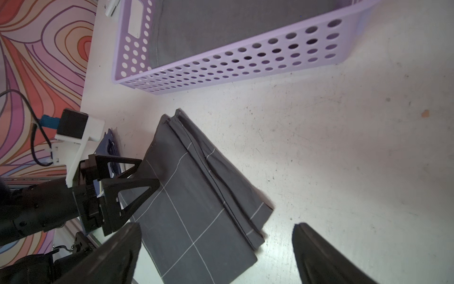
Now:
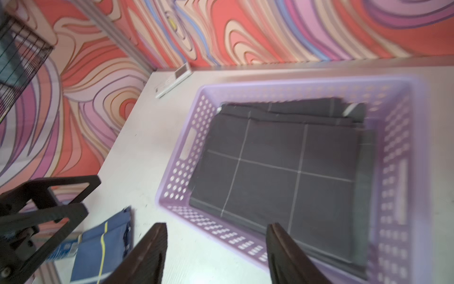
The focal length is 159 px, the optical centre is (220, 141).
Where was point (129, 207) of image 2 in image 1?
[110, 129]
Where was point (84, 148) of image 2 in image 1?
[55, 97]
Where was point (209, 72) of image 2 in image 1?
out of view
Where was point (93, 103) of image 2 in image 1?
[43, 44]
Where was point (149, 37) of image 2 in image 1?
out of view
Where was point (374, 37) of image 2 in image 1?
out of view
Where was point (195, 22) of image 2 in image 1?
out of view
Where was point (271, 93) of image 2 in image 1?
out of view
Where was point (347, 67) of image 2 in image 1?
out of view
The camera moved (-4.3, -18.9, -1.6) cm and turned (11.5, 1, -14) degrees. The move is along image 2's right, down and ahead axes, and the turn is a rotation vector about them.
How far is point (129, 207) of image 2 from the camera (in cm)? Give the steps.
Match in image 1: (110, 129)
Lens distortion: small, but non-square pixels can throw off triangulation
Estimated depth ≈ 43.3 cm
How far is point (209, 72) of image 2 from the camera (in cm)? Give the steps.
Match in image 1: out of view, so can't triangulate
Estimated depth ≈ 50.5 cm
